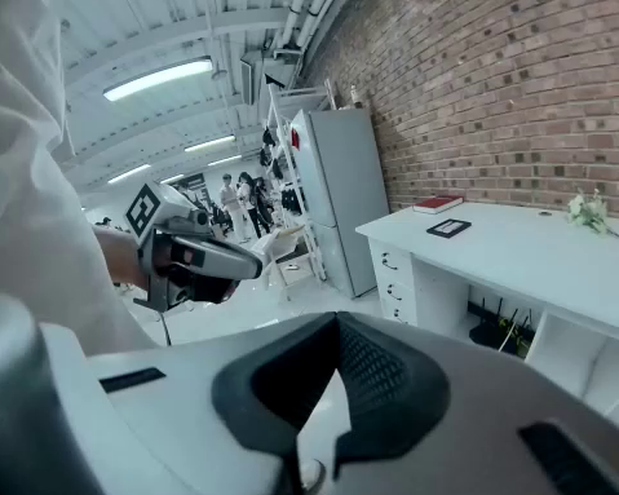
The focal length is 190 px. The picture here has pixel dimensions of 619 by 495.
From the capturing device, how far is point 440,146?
89.0 centimetres

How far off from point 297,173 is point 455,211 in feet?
4.445

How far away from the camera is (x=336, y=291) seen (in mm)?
1853

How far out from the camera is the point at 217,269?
0.214 m

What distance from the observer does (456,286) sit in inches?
35.65

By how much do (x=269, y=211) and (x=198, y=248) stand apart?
395.3cm

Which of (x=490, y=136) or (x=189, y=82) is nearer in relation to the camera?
(x=490, y=136)

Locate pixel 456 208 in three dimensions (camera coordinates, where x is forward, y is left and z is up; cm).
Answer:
(83.3, -76.6, 18.7)

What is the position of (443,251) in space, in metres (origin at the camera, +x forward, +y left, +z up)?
(0.546, -0.431, -0.023)

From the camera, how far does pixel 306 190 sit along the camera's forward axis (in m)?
1.638

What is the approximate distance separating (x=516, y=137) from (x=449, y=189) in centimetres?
49.5

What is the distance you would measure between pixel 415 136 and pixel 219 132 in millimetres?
4863

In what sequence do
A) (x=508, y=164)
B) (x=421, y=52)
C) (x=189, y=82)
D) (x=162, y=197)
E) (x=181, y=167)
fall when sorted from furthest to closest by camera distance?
(x=181, y=167) > (x=189, y=82) > (x=421, y=52) > (x=508, y=164) > (x=162, y=197)

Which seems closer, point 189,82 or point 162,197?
point 162,197

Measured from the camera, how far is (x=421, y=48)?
648 mm

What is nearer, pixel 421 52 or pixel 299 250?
pixel 421 52

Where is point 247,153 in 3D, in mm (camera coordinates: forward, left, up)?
(4352, 1552, 2218)

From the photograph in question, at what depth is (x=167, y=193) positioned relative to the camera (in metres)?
0.230

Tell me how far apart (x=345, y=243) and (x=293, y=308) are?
2.705 feet

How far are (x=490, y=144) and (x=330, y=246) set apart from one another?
1.301 m

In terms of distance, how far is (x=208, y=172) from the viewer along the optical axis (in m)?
4.273

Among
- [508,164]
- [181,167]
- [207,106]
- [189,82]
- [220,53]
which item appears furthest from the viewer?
[181,167]

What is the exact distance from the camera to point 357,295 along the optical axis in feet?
5.363
